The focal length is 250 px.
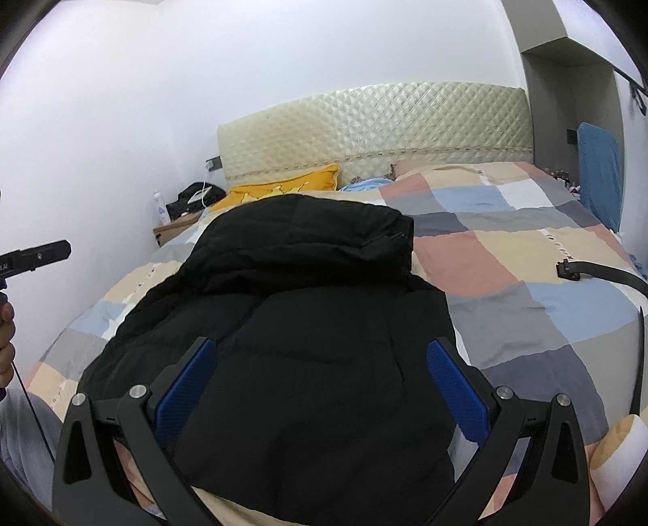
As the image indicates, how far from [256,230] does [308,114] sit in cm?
98.6

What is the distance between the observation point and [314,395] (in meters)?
0.215

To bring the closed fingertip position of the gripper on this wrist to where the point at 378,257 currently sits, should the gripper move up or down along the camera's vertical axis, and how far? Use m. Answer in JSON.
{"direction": "up", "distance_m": 0.050}

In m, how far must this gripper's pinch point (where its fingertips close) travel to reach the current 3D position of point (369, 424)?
0.123

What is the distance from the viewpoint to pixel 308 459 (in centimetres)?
16.1

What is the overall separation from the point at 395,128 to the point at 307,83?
54.1cm

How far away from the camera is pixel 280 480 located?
14.8 cm

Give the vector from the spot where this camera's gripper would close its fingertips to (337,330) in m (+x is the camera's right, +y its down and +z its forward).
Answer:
(0.019, 0.042, 0.171)

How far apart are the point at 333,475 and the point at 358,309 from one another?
0.223 m

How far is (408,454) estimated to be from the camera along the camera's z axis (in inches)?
6.10

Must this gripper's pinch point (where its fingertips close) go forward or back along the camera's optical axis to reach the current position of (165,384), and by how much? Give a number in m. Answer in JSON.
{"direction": "back", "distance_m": 0.059}

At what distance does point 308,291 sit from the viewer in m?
0.391

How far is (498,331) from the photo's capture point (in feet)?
0.929

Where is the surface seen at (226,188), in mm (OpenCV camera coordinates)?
(-648, -538, 1563)

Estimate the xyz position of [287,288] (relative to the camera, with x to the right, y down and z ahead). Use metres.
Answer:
(-0.056, 0.036, 0.414)

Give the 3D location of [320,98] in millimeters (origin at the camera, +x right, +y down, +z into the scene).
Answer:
(0, -840, 1044)

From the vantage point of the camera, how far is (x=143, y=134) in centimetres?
116.7

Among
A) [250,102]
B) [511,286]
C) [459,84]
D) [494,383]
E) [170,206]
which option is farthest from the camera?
[170,206]

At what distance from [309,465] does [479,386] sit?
0.164m

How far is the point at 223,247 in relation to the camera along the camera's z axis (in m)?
0.421

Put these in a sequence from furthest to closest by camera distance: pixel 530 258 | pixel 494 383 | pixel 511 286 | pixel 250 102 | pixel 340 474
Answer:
1. pixel 250 102
2. pixel 530 258
3. pixel 511 286
4. pixel 494 383
5. pixel 340 474

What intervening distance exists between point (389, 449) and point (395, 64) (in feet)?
4.698

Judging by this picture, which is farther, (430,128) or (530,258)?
(430,128)

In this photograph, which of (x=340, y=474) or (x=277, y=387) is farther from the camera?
(x=277, y=387)

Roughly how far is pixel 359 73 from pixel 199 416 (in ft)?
4.690

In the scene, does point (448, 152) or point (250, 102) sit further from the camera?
point (250, 102)

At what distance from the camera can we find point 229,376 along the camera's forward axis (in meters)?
0.242
